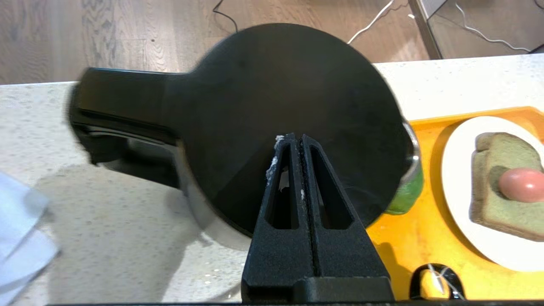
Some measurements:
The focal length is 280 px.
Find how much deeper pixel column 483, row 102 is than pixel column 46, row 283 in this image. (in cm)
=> 17.0 cm
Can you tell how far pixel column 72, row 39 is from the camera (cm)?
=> 117.2 cm
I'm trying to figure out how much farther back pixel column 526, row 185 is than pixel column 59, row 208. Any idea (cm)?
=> 6.0 cm
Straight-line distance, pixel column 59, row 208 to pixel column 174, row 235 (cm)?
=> 11.2 cm
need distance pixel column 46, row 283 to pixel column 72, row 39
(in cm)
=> 129.0 cm
